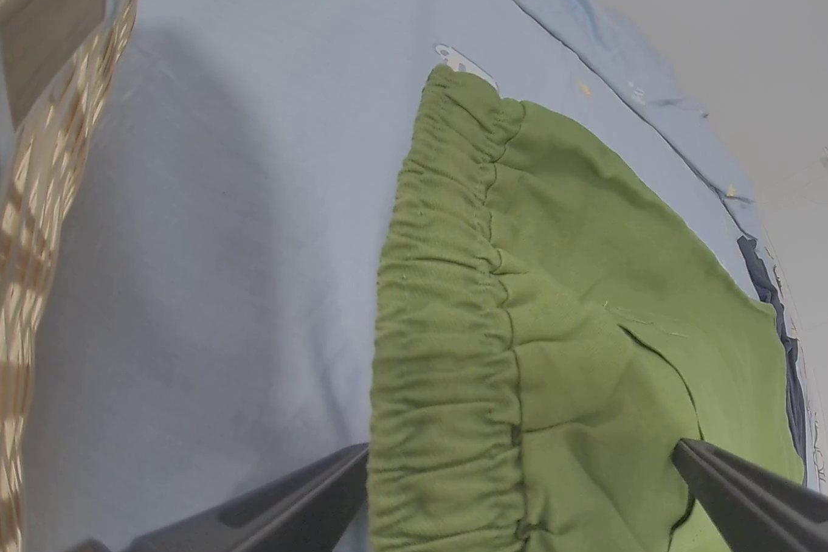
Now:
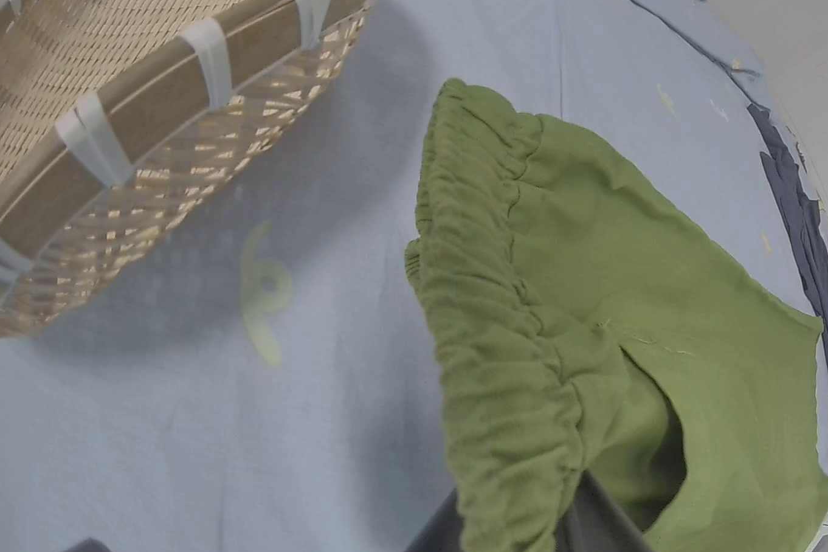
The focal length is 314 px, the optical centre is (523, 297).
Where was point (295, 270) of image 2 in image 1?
moved
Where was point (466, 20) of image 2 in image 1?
[394, 177]
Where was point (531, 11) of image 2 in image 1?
hidden
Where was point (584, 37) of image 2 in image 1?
hidden
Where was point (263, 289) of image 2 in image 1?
moved
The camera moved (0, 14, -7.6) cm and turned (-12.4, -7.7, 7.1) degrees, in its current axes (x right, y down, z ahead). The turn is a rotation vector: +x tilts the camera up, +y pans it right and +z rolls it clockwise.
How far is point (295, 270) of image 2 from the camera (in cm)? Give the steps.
Match in image 1: it moved, so can't triangulate
Estimated depth ≈ 10.2 cm
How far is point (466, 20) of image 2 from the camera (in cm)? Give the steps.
Match in image 1: (394, 177)
Lens distortion: too large to triangulate
Estimated depth ≈ 18.4 cm
